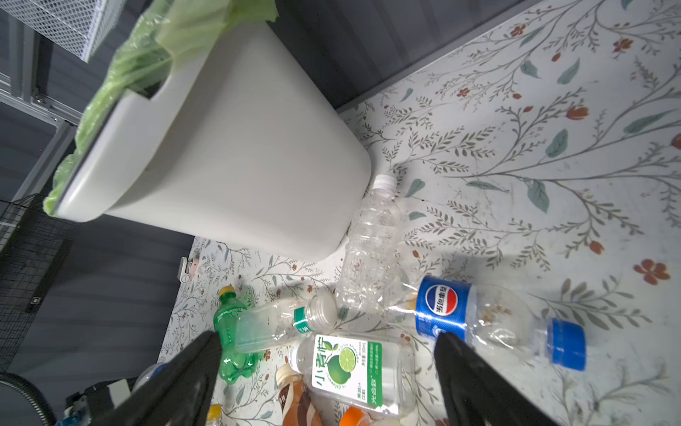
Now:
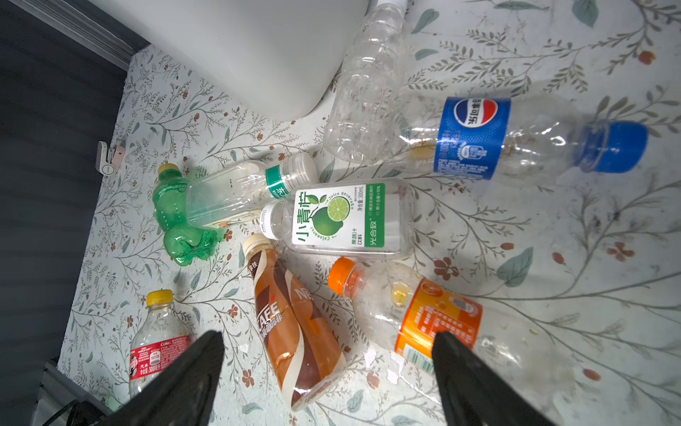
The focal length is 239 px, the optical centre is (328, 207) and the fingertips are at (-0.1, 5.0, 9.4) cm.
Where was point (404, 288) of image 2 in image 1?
out of view
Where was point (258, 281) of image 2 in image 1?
[285, 416]
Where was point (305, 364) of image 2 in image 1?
out of view
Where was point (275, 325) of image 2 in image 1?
out of view
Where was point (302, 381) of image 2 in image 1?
out of view
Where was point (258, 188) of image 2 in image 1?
[288, 325]
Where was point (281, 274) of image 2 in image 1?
[303, 412]
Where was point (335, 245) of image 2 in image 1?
[345, 394]
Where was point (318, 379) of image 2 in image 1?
out of view
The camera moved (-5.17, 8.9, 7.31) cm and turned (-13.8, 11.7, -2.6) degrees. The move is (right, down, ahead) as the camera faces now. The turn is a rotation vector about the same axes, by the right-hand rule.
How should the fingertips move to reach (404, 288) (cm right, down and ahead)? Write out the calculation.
Match in image 1: out of view, so can't triangulate
Estimated depth ≈ 17.0 cm
Right of the camera ≈ 5.4 cm
Down from the camera ≈ 5.4 cm
From the fingertips = (right, down, depth) - fingertips = (5.4, 5.4, 17.0) - (-0.1, 5.0, 9.4) = (5.5, 0.4, 7.6) cm
Between the fingers? no
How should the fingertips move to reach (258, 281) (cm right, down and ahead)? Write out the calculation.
Match in image 1: (285, 416)
Lens distortion: small, but non-square pixels can throw off triangulation
Estimated depth ≈ 24.4 cm
Right of the camera ≈ -7.2 cm
Down from the camera ≈ 7.0 cm
From the fingertips = (right, down, depth) - fingertips = (-7.2, 7.0, 24.4) - (-0.1, 5.0, 9.4) = (-7.1, 2.0, 15.0) cm
Between the fingers? no
